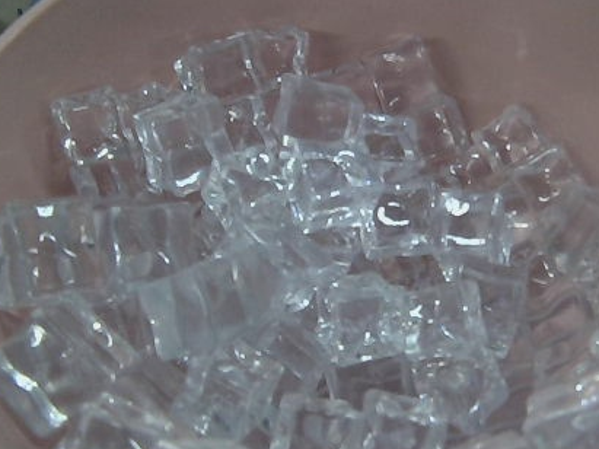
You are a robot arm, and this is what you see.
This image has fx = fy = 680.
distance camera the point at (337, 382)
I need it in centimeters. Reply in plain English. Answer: The distance between the camera and the point at (337, 382) comes out to 17.9 centimeters.
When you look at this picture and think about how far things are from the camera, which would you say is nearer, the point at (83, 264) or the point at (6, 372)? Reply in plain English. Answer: Of the two, the point at (83, 264) and the point at (6, 372), the one nearest the camera is the point at (6, 372).
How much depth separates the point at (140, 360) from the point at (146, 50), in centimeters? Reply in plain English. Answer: The extra depth of the point at (146, 50) over the point at (140, 360) is 3.7 centimeters.
